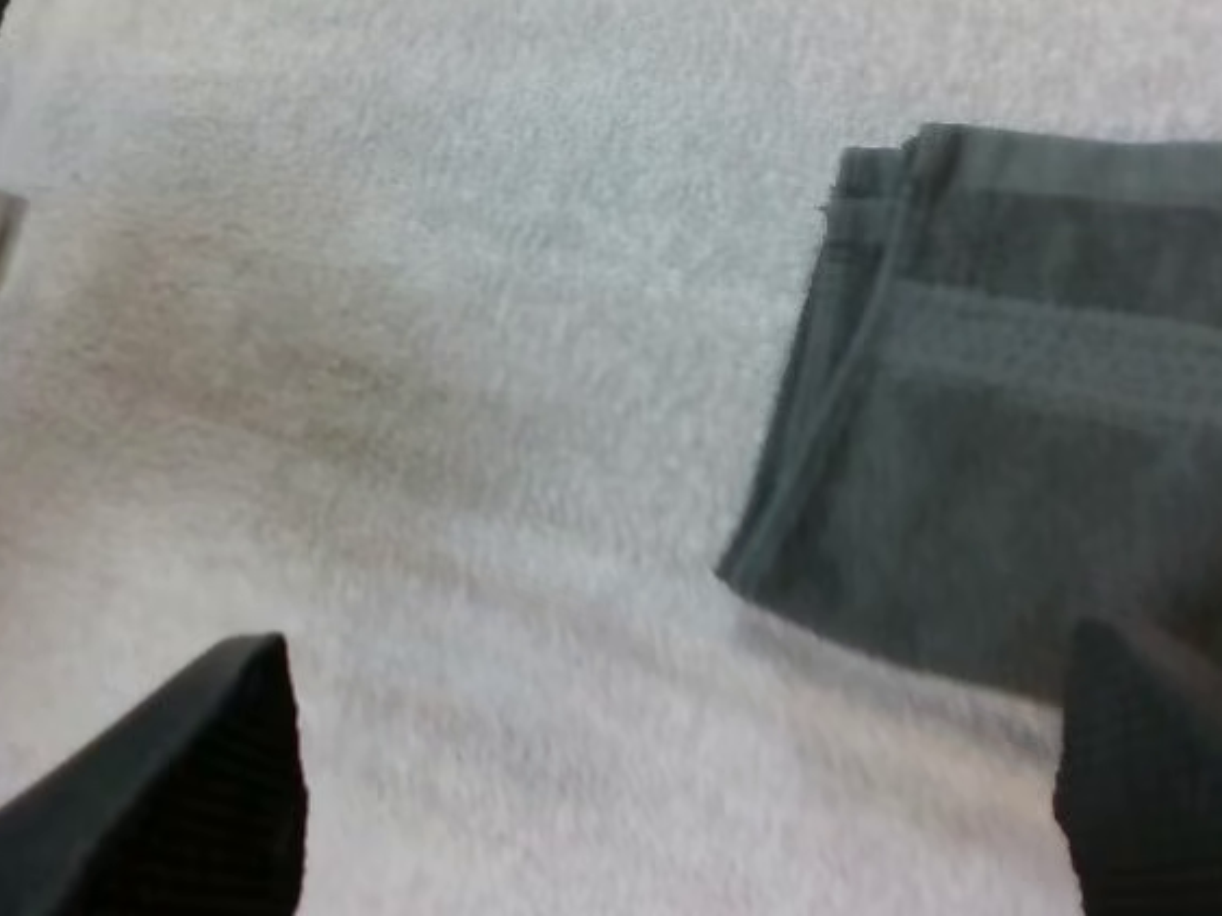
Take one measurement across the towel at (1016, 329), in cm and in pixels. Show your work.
Real span ≈ 16.5 cm
Edges: (995, 685), (1029, 135)
Span in the image = sqrt((1029 - 995)^2 + (685 - 135)^2) = 551 px
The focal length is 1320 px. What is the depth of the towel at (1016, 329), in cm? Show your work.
Depth = focal length * real span / span in the image = 1320 * 16.5 / 551 = 39.5 cm
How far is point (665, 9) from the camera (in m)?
0.481
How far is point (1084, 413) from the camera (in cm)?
37.4
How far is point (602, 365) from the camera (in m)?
0.455
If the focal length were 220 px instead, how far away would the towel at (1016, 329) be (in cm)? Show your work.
Depth = focal length * real span / span in the image = 220 * 16.5 / 551 = 6.6 cm
